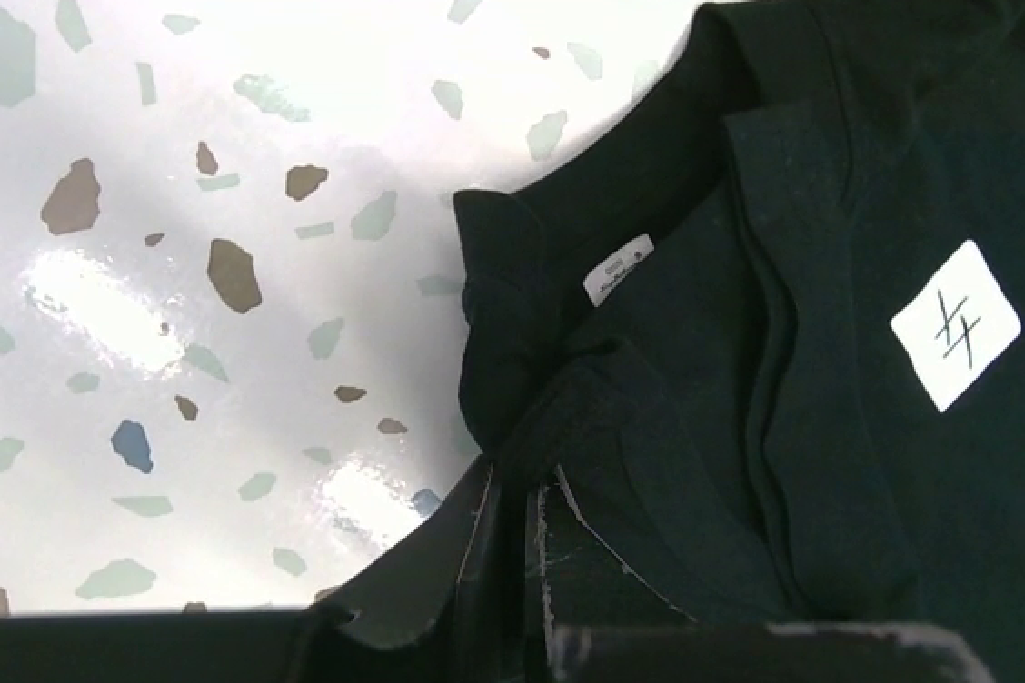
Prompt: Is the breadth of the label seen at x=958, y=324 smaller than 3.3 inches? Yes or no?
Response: yes

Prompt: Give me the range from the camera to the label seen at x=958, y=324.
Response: About 26.2 centimetres.

